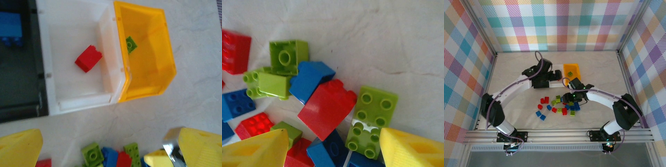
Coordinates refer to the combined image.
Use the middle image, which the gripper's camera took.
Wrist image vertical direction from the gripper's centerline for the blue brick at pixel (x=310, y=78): Up
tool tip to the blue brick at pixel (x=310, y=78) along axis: 3.2 centimeters
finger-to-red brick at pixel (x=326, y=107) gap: 2.3 centimeters
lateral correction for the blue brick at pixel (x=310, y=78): Left 1.8 centimeters
